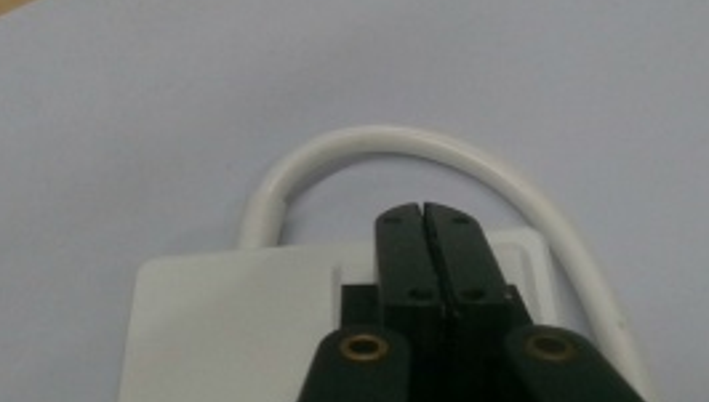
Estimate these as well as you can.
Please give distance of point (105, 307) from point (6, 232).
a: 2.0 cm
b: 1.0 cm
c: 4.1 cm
c
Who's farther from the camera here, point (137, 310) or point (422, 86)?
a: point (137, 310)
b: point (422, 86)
b
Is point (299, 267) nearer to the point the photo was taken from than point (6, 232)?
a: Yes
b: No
a
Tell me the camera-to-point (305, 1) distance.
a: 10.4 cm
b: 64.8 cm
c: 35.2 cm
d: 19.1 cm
d
